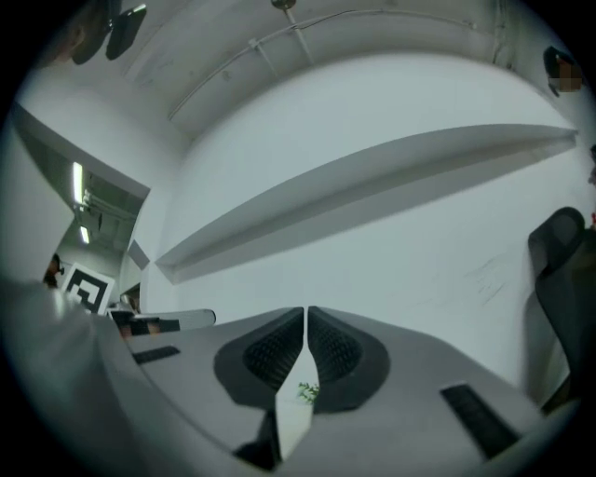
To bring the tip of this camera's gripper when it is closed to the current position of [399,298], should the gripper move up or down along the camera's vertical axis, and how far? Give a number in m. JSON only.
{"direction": "down", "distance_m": 0.114}

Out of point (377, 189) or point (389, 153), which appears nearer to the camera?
point (389, 153)

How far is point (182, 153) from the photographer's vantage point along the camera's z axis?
4.185 ft

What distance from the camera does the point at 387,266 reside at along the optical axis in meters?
0.37

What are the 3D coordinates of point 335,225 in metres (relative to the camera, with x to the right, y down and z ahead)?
(0.114, -0.045, 0.465)

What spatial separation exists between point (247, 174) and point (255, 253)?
0.32m

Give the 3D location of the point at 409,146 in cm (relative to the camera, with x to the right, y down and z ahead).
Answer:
(33.5, -28.9, 32.8)

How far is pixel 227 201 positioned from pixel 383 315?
646 mm

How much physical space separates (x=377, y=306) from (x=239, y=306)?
0.52m

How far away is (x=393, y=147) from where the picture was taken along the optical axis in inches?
13.10

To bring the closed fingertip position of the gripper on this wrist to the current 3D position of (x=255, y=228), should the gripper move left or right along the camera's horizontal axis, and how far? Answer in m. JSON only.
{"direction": "left", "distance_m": 0.197}

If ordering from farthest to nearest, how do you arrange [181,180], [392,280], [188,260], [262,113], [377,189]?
[181,180], [188,260], [262,113], [377,189], [392,280]

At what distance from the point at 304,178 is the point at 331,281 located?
329 mm

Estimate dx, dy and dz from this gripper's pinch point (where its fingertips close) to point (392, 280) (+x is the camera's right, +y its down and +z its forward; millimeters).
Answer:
(265, 66, 246)

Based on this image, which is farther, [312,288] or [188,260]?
[188,260]

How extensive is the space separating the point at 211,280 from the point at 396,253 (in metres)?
0.81

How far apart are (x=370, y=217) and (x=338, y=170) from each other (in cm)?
18.1

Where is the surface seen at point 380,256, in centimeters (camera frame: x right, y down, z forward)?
(23.3, 5.2, 38.4)

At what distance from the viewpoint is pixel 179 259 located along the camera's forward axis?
791 mm

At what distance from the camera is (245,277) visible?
559 mm

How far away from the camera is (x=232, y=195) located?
1.623 ft

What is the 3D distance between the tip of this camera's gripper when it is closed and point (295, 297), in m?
0.37

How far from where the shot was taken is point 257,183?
0.45 m

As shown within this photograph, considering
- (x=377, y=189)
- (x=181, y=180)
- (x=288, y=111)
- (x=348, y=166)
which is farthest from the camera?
(x=181, y=180)

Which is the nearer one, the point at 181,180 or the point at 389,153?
the point at 389,153

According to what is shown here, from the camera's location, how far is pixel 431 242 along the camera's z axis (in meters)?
0.33

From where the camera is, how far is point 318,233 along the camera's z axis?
48.2cm
